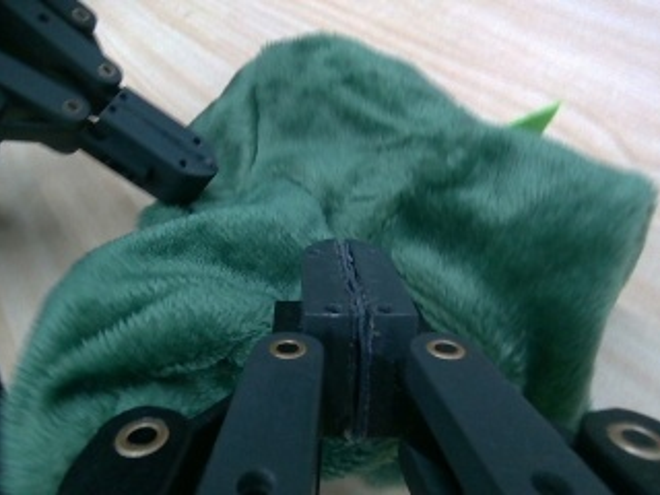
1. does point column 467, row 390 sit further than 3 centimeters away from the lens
Yes.
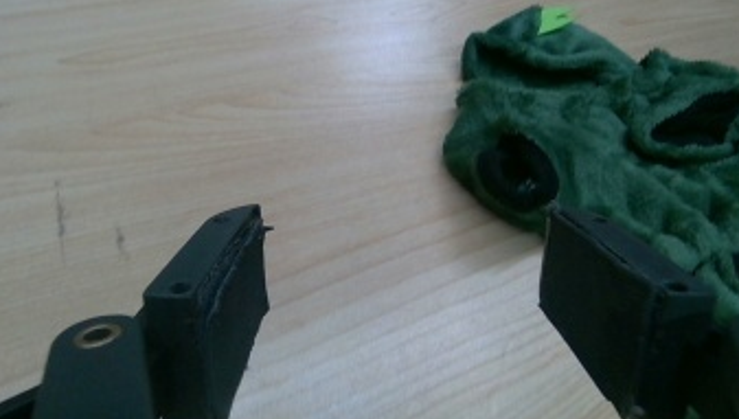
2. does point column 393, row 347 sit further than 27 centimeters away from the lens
No.
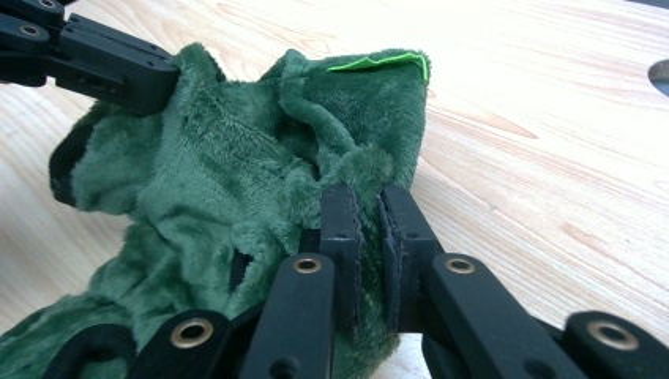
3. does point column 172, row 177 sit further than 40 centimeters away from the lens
No.
